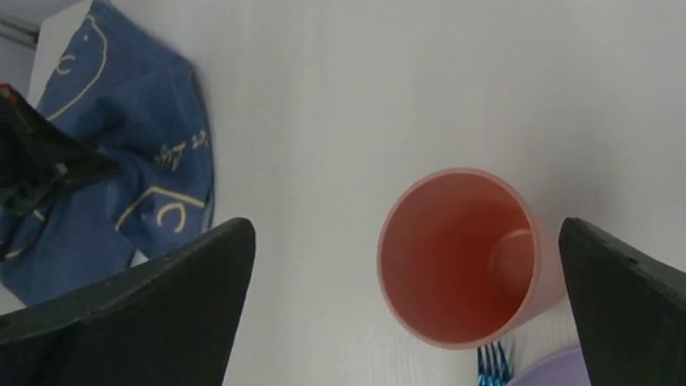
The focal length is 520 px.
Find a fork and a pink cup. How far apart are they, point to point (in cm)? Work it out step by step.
Fork: at (493, 365), depth ≈ 34.8 cm
Pink cup: at (469, 266), depth ≈ 34.0 cm
Offset across the image ≈ 7.1 cm
Depth offset = 34.8 - 34.0 = 0.8 cm
Distance = sqrt(offset across the image^2 + depth offset^2) = sqrt(7.1^2 + 0.8^2) = 7.1 cm
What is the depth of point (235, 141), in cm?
52.8
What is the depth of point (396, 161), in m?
0.43
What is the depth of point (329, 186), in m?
0.46
